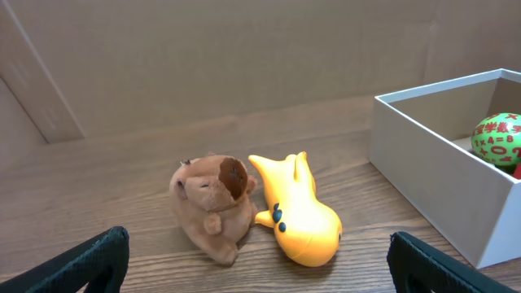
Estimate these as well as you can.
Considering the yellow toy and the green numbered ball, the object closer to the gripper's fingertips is the yellow toy.
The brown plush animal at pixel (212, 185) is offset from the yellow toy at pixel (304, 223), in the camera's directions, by 84 millimetres left, 32 millimetres up and 10 millimetres forward.
